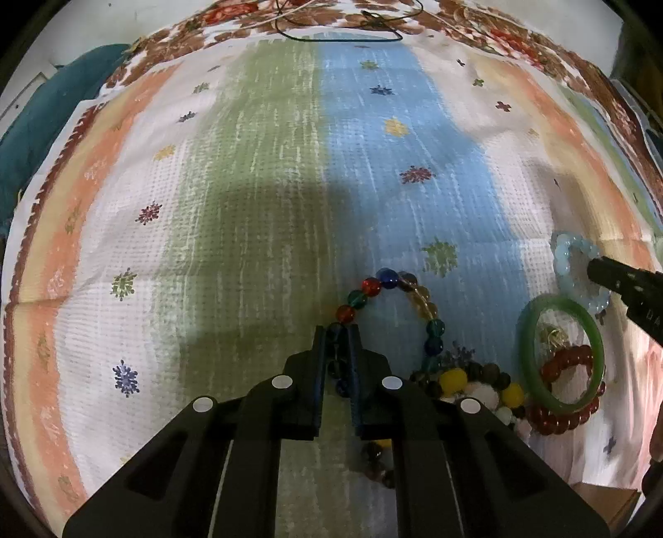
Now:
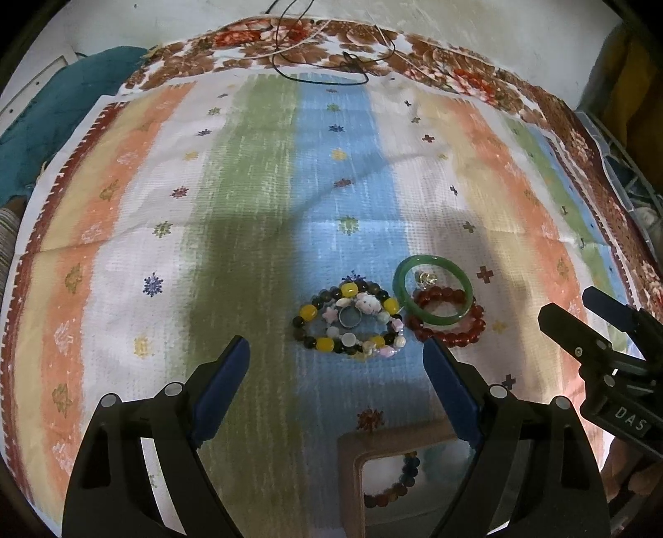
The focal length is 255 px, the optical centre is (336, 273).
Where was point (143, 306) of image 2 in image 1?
[119, 412]
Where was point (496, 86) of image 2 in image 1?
[537, 49]
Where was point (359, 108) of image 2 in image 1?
[404, 65]
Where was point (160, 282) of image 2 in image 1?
[134, 375]
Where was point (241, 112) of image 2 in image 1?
[239, 83]
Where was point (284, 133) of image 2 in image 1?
[304, 100]
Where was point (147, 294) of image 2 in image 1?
[122, 392]
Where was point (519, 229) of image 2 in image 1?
[618, 234]
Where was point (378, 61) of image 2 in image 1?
[406, 19]
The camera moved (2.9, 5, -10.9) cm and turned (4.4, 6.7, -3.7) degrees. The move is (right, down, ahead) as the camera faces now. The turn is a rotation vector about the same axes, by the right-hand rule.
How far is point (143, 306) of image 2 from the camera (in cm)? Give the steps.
Same point in image 1: (119, 412)
Lens distortion: too large to triangulate
Estimated depth ~ 17.8 cm
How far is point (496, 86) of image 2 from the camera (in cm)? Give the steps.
Same point in image 1: (537, 49)
Lens distortion: too large to triangulate
Estimated depth ~ 50.3 cm
